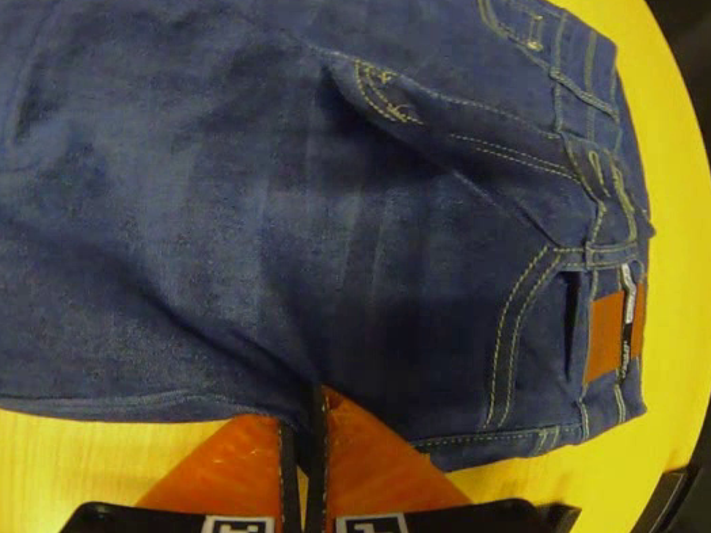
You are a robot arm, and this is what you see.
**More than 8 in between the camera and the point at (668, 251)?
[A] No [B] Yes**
B

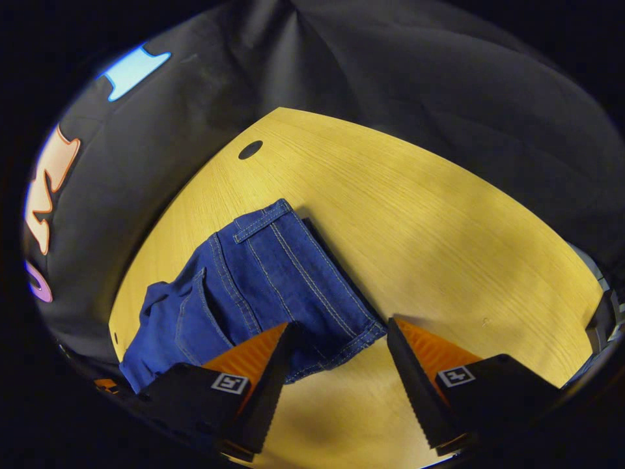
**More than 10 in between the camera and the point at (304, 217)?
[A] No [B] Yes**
A

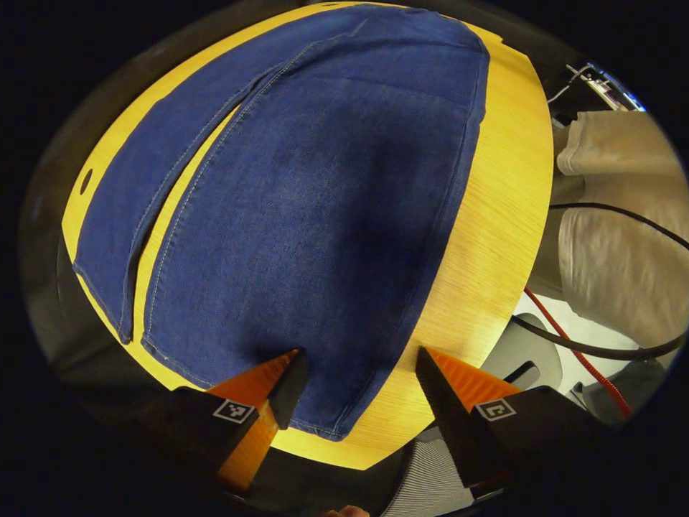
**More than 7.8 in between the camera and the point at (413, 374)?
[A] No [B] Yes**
A

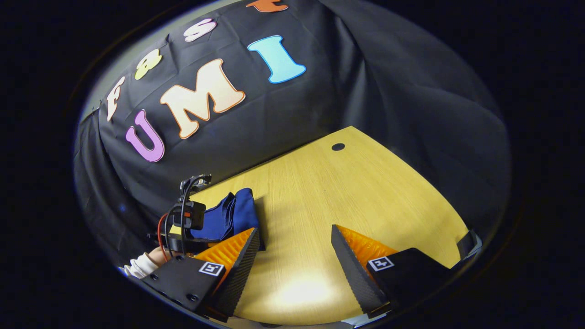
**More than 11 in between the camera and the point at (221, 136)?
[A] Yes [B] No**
A

